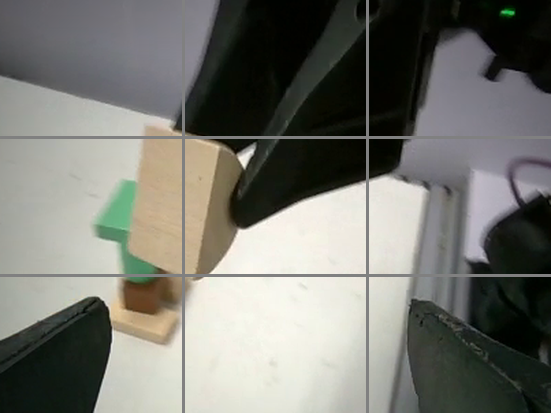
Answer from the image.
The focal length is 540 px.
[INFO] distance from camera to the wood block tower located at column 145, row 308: 0.470 metres
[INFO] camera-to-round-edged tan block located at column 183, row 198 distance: 0.158 metres
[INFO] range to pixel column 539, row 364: 0.095 metres
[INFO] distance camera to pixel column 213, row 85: 0.196 metres
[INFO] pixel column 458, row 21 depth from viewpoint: 0.250 metres
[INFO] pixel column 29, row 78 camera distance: 0.864 metres
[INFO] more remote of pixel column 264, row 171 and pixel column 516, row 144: Pixel column 516, row 144
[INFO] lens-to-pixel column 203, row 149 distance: 0.155 metres
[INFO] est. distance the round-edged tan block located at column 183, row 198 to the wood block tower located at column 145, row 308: 0.337 metres
